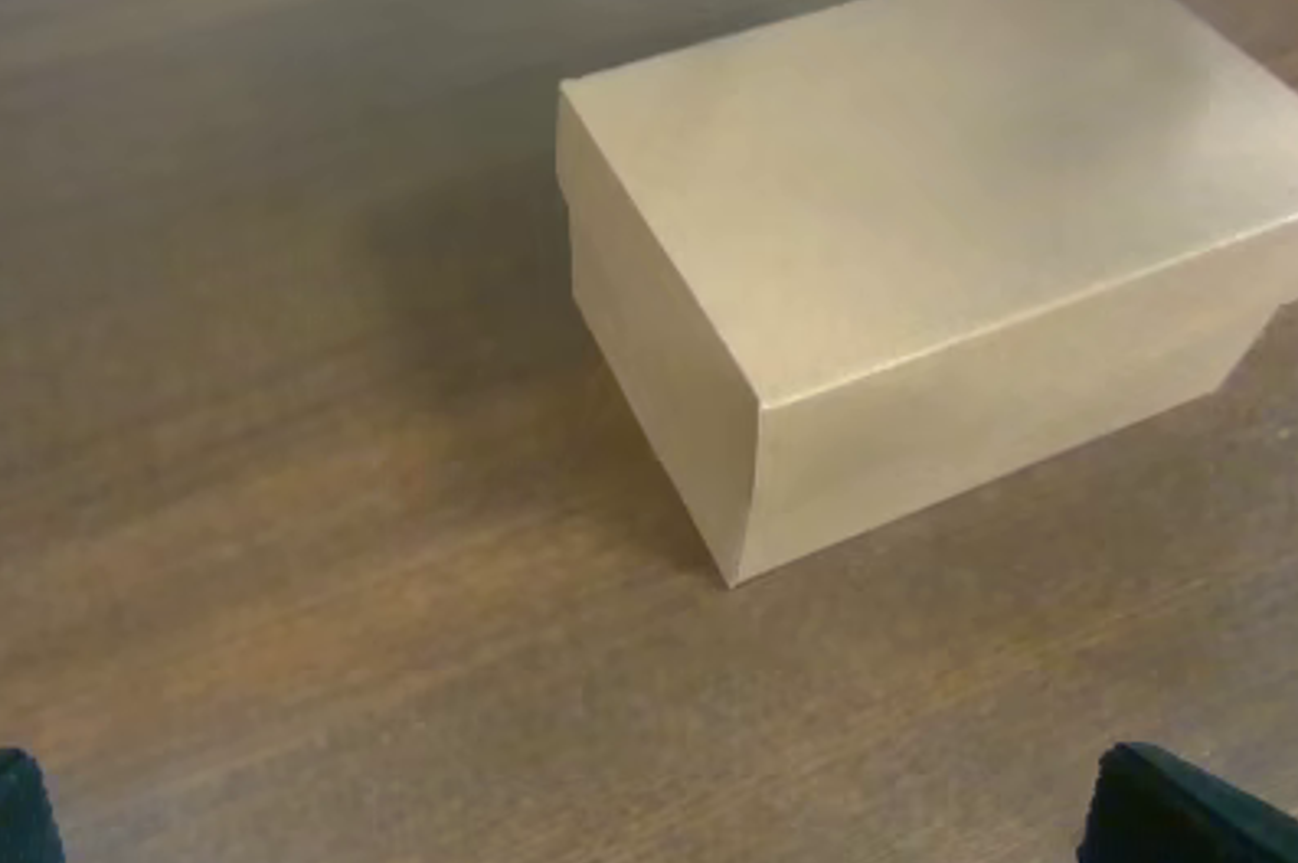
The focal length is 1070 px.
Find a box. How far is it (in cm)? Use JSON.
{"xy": [962, 204], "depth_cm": 28.7}
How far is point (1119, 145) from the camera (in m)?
0.298
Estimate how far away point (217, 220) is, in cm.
44.1
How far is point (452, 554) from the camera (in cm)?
34.7
